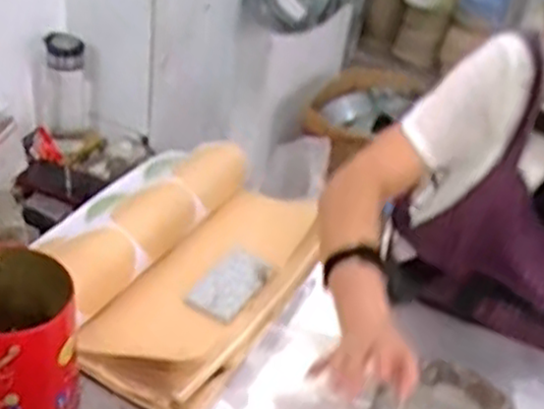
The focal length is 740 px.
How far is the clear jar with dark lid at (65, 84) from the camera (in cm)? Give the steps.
Endpoints: (64, 32), (64, 136)
Physical size ≈ 17.1 cm
Apparent size = 136 − 32 = 104 px
Distance = focal length × physical size ÷ apparent size = 740 × 17.1 ÷ 104 = 121.7 cm
